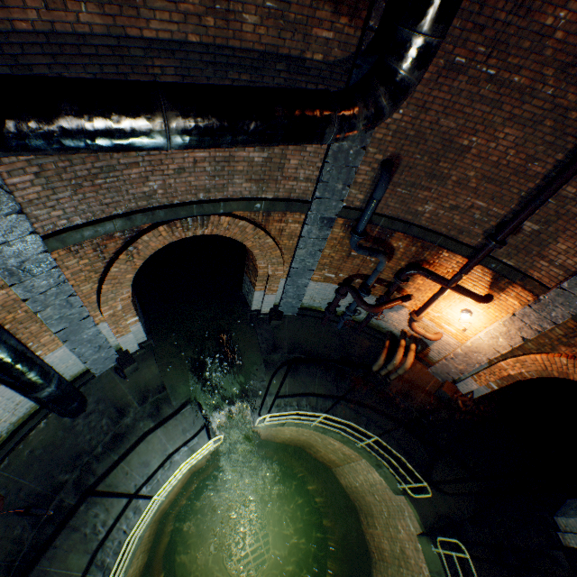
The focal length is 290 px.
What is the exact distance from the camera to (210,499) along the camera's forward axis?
50.8 ft

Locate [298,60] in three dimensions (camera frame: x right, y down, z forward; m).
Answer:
(0.15, -3.34, 4.23)

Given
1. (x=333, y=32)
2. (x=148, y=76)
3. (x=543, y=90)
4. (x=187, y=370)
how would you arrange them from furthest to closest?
1. (x=187, y=370)
2. (x=543, y=90)
3. (x=333, y=32)
4. (x=148, y=76)

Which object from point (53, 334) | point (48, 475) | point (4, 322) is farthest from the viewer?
point (48, 475)

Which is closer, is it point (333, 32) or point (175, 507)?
point (333, 32)

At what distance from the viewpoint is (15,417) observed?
6.20m

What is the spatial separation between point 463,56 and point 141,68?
14.9 ft

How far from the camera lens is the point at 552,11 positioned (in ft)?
12.4

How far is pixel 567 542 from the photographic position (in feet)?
24.0

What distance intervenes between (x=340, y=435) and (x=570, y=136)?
831 cm

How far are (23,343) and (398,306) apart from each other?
8.94m

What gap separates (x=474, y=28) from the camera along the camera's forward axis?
4020mm

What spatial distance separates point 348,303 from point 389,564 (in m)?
8.90

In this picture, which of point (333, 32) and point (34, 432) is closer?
point (333, 32)

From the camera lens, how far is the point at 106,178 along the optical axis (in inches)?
176

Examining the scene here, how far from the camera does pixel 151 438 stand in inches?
289

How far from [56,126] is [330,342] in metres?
8.72

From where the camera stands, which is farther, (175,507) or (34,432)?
(175,507)

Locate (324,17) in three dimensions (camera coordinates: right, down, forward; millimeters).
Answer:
(480, -3650, 3887)

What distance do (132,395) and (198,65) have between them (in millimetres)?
7607

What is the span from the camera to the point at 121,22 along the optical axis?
10.8ft

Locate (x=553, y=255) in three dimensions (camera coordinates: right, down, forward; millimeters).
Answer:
(5338, -664, 5820)

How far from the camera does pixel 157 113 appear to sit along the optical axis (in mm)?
2738
